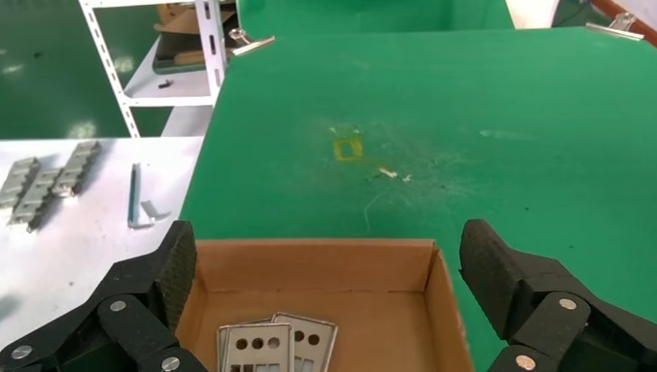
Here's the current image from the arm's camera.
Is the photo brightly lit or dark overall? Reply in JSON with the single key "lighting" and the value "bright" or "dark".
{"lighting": "bright"}
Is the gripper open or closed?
It is open
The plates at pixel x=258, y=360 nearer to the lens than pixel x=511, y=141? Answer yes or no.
Yes.
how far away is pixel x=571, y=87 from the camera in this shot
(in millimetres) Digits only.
554
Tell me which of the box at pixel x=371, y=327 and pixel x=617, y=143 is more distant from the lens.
pixel x=617, y=143
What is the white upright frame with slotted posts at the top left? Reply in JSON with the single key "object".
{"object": "metal shelving rack"}
